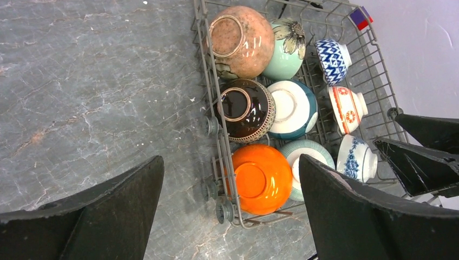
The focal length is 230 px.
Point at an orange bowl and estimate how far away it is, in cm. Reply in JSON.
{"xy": [260, 163], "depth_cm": 35.0}
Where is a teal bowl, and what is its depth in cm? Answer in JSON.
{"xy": [284, 65], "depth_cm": 40.7}
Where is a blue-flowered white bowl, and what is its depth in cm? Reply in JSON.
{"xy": [333, 54], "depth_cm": 48.5}
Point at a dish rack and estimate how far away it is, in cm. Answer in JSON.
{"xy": [322, 15], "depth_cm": 65.5}
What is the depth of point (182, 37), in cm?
44.7
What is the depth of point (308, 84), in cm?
54.9
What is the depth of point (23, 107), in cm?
31.5
